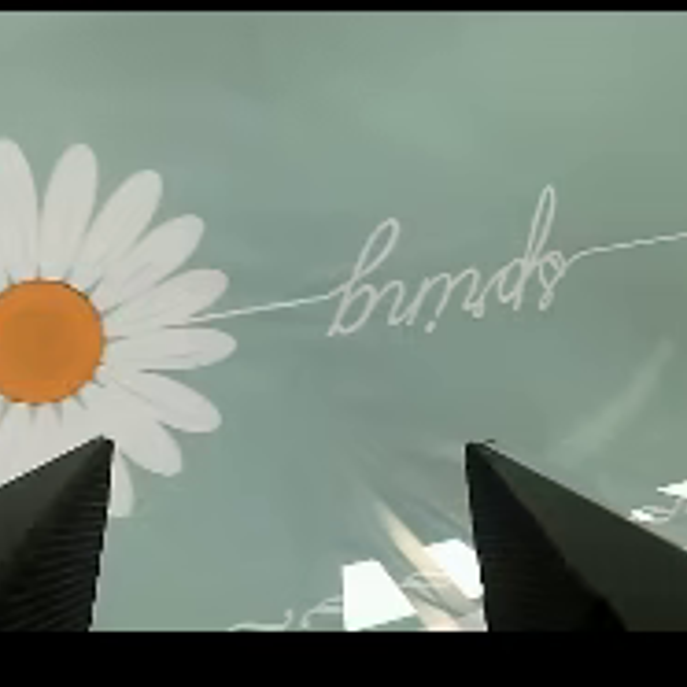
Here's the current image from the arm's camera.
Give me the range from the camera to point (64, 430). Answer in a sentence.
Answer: Its depth is about 0.269m.
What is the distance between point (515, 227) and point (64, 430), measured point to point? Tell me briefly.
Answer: Looks like 0.173m.
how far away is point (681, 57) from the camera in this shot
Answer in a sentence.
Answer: The camera is 0.345m from point (681, 57).
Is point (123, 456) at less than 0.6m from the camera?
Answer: yes
